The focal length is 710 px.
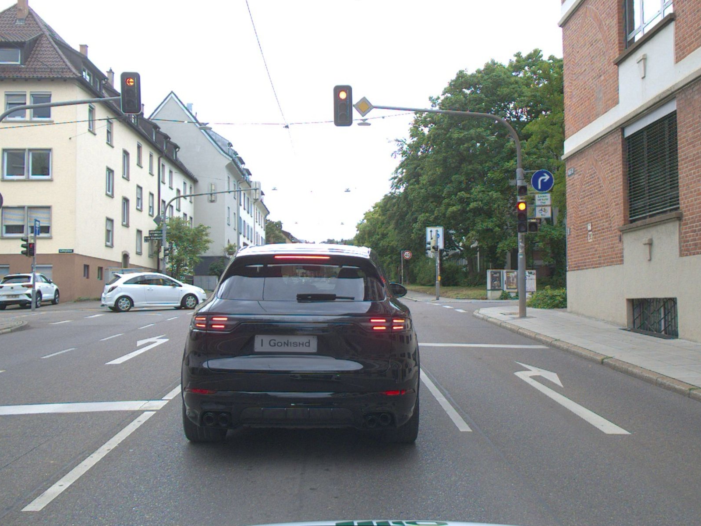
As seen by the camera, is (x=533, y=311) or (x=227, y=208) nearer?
(x=533, y=311)

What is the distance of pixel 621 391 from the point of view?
350 inches

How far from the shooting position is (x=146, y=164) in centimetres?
5113

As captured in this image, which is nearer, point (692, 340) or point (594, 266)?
point (692, 340)

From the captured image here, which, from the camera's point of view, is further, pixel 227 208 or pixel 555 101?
pixel 227 208

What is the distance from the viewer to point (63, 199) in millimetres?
37022

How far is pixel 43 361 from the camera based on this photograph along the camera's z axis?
468 inches

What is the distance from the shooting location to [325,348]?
534cm

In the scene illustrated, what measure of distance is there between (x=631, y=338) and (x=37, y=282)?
83.0 ft

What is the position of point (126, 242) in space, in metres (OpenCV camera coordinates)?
(-14.48, -1.27, 45.76)

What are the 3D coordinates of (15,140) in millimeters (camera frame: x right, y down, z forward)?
(-17564, -6087, 37135)

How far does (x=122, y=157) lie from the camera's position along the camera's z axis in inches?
1774

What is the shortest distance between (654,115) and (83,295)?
31341mm

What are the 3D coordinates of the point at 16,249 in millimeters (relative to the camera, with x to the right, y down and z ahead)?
(-17329, -688, 36808)

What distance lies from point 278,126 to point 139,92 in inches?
372

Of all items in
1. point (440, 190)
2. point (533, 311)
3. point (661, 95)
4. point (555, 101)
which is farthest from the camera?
point (440, 190)

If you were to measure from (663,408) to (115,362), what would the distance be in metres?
7.95

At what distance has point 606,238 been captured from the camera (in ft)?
56.6

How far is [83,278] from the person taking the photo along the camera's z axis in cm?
3805

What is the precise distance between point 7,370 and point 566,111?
15565 millimetres

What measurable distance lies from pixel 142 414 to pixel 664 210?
11.5 metres

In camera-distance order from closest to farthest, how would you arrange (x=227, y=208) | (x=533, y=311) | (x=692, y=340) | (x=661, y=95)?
(x=692, y=340), (x=661, y=95), (x=533, y=311), (x=227, y=208)

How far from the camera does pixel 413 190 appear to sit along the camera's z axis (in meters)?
44.9
